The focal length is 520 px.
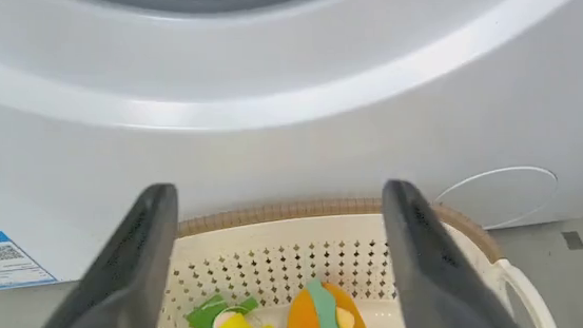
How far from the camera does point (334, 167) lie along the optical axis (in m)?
0.395

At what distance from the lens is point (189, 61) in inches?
12.71

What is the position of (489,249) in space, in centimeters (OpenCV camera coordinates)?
(14.1, 6.2, 36.8)

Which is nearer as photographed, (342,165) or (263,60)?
(263,60)

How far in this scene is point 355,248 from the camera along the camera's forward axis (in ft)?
1.444

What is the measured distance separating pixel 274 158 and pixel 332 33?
0.107 m

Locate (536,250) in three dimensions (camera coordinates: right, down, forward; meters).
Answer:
(0.253, 0.091, 0.533)

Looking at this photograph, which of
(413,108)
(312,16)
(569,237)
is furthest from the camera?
(569,237)

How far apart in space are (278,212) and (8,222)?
21.8 cm

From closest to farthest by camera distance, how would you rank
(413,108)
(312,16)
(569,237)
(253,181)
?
(312,16), (413,108), (253,181), (569,237)

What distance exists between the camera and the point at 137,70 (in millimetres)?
323

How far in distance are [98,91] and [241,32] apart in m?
0.103

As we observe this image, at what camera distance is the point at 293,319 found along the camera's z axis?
0.434m

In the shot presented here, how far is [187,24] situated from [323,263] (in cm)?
24.6

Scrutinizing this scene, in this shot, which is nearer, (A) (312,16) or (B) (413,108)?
(A) (312,16)

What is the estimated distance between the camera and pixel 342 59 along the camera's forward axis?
0.330 meters

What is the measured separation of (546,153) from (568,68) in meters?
0.097

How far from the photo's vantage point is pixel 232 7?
11.56 inches

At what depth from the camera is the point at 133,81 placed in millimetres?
331

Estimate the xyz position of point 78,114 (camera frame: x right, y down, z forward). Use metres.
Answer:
(-0.137, -0.031, 0.328)

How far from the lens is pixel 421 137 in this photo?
373 mm

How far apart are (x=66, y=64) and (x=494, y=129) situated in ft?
0.962
